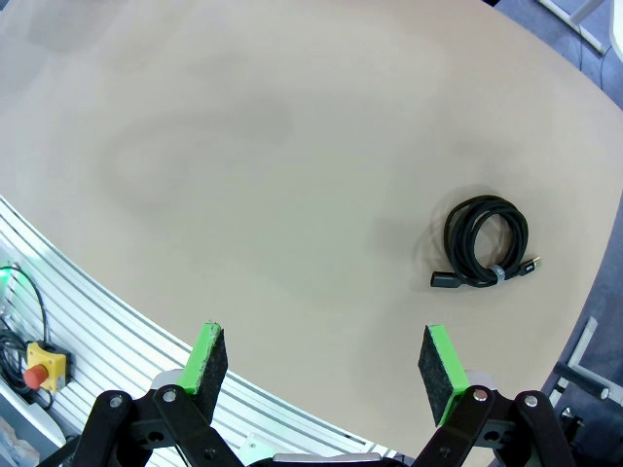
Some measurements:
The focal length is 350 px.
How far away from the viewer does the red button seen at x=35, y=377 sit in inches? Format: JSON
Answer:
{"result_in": 17.6}
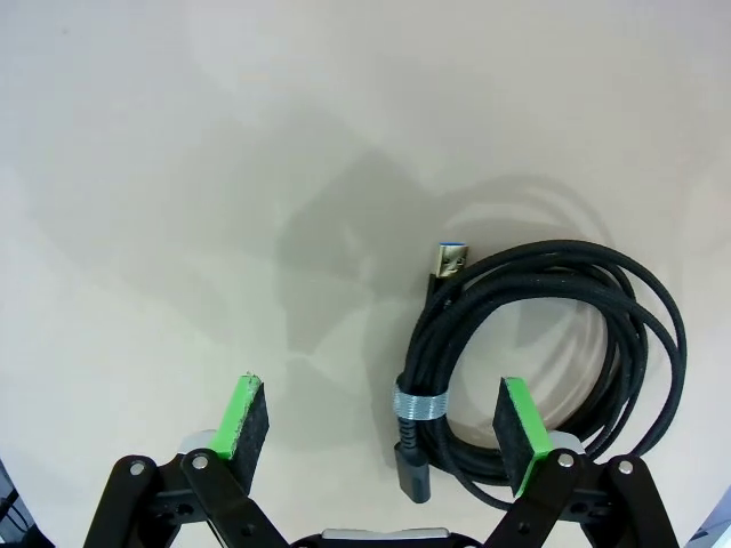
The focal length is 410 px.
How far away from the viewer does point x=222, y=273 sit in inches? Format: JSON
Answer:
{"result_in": 6.2}
